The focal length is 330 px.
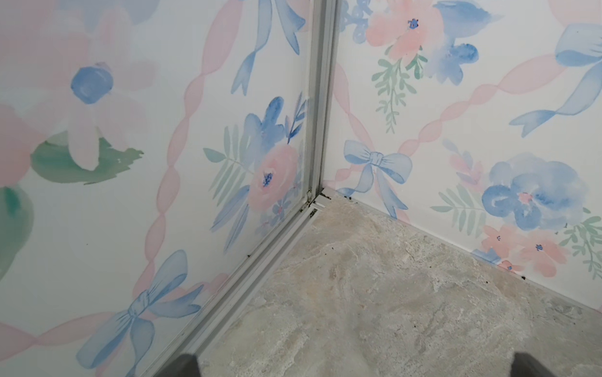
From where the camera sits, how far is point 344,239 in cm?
59.7

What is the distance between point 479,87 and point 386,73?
15.1cm

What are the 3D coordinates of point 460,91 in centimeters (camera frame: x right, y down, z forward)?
(25.1, -14.3, 47.5)

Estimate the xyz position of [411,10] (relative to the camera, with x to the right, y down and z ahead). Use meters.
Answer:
(0.165, -0.248, 0.458)

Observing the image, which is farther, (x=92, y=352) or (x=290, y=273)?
(x=290, y=273)

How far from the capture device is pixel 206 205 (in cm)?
46.3

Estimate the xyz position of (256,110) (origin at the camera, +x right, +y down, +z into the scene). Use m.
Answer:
(-0.059, -0.104, 0.481)

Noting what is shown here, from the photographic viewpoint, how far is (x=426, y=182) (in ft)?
1.922

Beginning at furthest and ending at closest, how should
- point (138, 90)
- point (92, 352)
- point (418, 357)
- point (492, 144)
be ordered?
point (492, 144)
point (418, 357)
point (92, 352)
point (138, 90)

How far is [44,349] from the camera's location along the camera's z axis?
0.341 metres

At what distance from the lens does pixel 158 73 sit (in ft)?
1.060

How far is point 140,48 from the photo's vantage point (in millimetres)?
300

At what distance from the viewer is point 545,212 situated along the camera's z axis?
48.8 cm

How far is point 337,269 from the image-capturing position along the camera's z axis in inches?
21.67

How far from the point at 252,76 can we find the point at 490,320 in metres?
0.499

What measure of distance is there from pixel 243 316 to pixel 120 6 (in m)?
0.378

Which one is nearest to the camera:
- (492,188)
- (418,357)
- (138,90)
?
(138,90)

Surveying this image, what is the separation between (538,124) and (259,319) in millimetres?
494

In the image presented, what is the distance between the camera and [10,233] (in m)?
0.275

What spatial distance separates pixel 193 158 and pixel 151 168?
5.5 centimetres

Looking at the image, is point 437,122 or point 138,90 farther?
point 437,122

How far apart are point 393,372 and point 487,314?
0.628 ft

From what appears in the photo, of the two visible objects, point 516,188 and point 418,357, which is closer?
point 418,357
